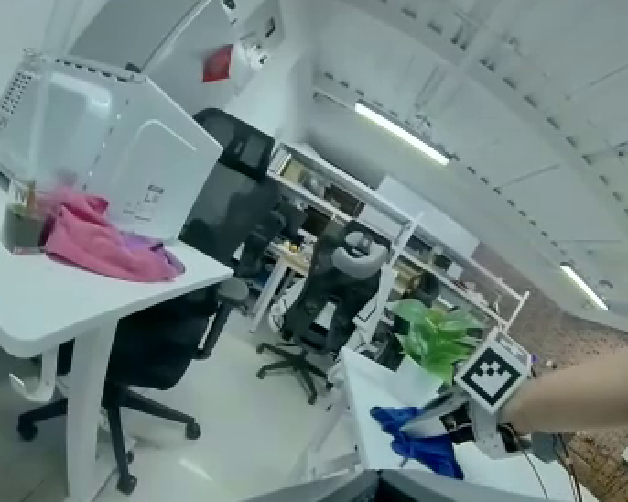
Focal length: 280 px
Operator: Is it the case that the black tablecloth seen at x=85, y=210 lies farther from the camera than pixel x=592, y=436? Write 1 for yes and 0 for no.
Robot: Not visible
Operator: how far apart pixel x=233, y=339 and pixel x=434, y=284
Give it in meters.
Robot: 1.59
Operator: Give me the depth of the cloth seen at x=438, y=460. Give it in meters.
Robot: 0.27
